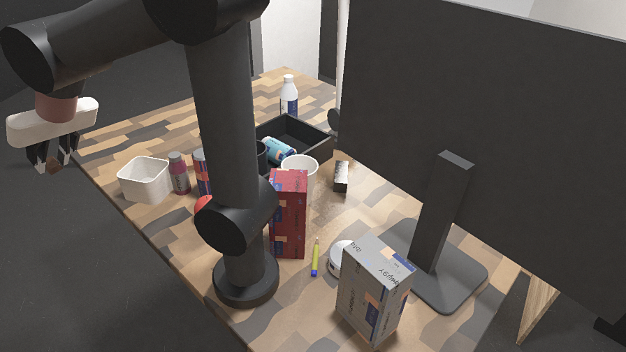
The box at (288, 214) and the bottle at (179, 174): which of them is farther from the lens?
Answer:
the bottle
What depth does the camera see the block at (52, 165) at?
Answer:
around 78.2 centimetres
How do point (98, 156) and point (427, 283) compare, which is closer to the camera?
Answer:
point (427, 283)
How far away does point (442, 296) sit from the point where this was shot?
Answer:
around 70.3 centimetres
